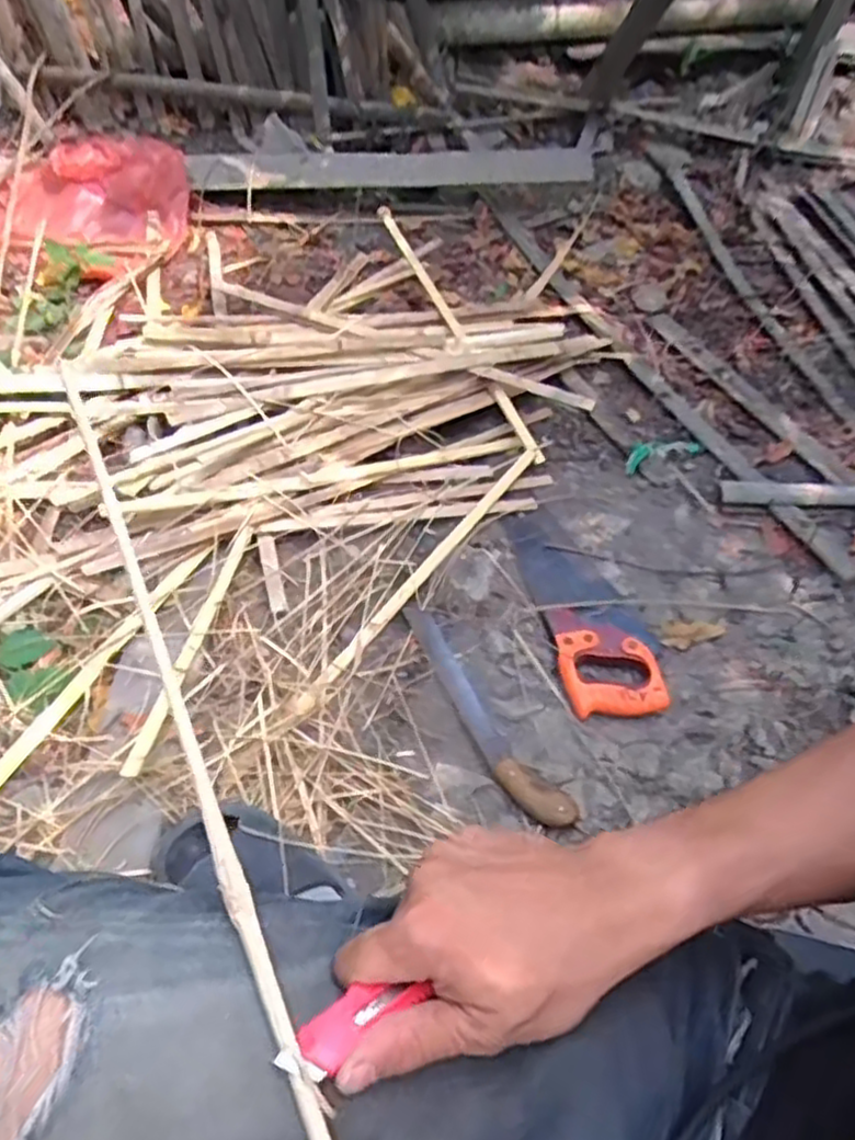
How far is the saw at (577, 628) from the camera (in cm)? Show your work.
Opposite edges: (546, 516), (623, 718)
Actual span ≈ 27.2 cm
Apparent span = sqrt((623 - 546)^2 + (718 - 516)^2) = 216 px
Focal length ≈ 780 px
Distance from the camera = focal length * actual span / apparent span = 780 * 27.2 / 216 = 98.2 cm
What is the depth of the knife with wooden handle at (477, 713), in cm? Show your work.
Opposite edges: (403, 610), (572, 827)
Actual span ≈ 31.9 cm
Apparent span = sqrt((572 - 403)^2 + (827 - 610)^2) = 275 px
Distance from the camera = focal length * actual span / apparent span = 780 * 31.9 / 275 = 90.5 cm
